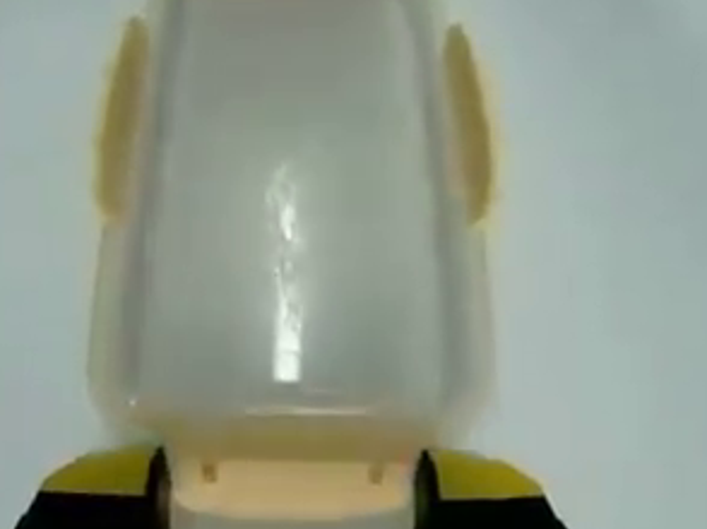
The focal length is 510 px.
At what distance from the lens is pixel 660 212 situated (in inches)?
6.71

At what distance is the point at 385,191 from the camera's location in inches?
5.97

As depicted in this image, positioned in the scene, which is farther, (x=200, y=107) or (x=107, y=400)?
(x=200, y=107)

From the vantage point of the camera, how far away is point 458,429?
137 mm

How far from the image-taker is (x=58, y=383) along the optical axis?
128 millimetres

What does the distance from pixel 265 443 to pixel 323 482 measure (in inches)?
0.69

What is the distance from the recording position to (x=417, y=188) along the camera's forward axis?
15.4 cm

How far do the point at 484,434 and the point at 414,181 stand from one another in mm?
79

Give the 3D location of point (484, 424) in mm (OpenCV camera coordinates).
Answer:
(39, 47, 141)

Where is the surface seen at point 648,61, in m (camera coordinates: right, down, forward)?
(0.141, -0.089, 0.195)

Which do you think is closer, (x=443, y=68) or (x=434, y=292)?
(x=434, y=292)

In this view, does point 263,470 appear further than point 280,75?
No

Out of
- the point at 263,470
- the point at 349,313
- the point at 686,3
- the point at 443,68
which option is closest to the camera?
the point at 263,470

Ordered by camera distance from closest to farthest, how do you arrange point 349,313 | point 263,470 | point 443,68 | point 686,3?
point 263,470
point 349,313
point 443,68
point 686,3

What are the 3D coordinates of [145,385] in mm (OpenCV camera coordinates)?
(-56, 34, 128)

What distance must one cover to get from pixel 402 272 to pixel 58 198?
0.11m

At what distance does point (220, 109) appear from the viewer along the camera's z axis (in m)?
0.15

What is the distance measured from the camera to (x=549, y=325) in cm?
15.2

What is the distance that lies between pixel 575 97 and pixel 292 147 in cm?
11.5

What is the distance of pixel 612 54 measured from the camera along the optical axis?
0.19 m

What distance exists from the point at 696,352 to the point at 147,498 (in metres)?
0.18

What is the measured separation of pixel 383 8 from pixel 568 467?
0.17m

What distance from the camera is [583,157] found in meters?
0.17
